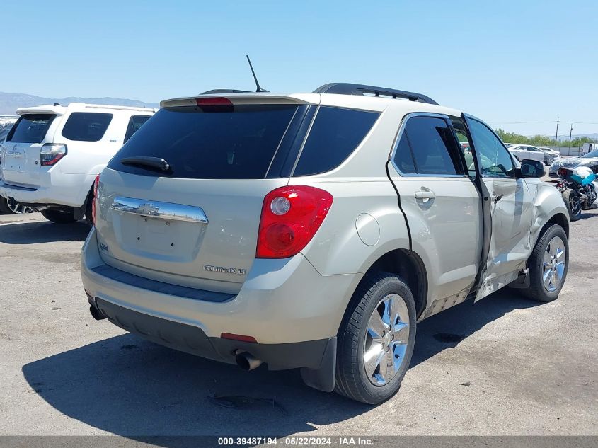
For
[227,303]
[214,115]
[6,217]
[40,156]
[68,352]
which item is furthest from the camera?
[6,217]

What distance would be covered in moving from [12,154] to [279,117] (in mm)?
6981

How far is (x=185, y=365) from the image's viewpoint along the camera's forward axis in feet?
13.8

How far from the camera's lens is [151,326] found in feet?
10.8

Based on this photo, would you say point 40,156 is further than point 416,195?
Yes

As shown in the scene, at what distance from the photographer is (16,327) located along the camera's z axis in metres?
4.89

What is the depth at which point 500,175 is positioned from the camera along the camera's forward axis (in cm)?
498

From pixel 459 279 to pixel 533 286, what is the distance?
74.1 inches

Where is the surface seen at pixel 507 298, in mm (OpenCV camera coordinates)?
(2178, 778, 6188)

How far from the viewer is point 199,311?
308 centimetres

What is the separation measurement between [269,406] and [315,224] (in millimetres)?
1245

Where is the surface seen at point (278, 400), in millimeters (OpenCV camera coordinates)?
(-128, 1095, 3674)

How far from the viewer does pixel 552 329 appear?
5.18 meters

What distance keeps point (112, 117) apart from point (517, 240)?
21.8 feet

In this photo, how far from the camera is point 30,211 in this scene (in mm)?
9922

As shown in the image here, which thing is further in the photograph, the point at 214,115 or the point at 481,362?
the point at 481,362

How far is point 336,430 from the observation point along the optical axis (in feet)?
10.8

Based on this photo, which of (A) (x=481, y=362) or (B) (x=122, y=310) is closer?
(B) (x=122, y=310)

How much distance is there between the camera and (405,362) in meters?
3.79

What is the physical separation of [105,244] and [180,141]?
2.74 feet

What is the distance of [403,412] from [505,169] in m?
2.59

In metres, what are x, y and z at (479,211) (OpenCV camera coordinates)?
(1.37, -0.10, 4.49)

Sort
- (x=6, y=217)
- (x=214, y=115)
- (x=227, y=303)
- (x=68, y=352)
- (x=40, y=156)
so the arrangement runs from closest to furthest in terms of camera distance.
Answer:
(x=227, y=303) < (x=214, y=115) < (x=68, y=352) < (x=40, y=156) < (x=6, y=217)
